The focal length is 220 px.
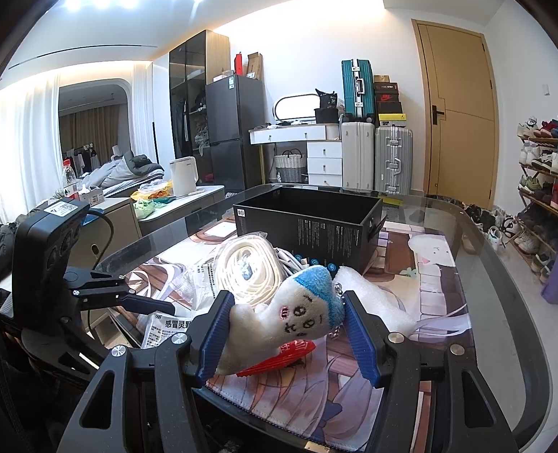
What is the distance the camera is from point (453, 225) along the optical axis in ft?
1.250

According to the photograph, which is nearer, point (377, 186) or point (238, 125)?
point (377, 186)

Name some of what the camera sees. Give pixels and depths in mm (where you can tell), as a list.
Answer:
- white dresser (313,154): 2068 mm
- shoe rack (543,179)
- rumpled blanket (129,172): 1655 mm
- electric kettle (183,175): 1185 mm
- wooden door (457,111): 1508 mm
- black fridge (234,132): 2333 mm

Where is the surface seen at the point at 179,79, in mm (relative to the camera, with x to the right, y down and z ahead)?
(-1447, -2154, 2447)

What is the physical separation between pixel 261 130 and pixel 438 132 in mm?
1911

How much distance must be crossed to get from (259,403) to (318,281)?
0.334 feet

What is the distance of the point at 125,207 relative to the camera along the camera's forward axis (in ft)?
2.233

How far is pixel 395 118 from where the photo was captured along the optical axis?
1.633 meters

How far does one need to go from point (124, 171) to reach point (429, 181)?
3.083 metres

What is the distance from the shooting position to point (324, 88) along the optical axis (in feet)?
6.947

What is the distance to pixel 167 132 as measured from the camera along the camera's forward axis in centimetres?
288.1

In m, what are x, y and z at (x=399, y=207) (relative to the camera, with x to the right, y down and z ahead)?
(0.314, -0.054, 0.516)

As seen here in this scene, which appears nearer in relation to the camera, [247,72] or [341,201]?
[341,201]

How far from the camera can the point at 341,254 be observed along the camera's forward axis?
0.227 meters

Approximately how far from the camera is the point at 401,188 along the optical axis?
1.739 metres

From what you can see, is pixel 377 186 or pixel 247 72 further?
pixel 247 72

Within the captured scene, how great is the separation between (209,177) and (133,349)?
3022 mm

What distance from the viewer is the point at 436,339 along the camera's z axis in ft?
0.470
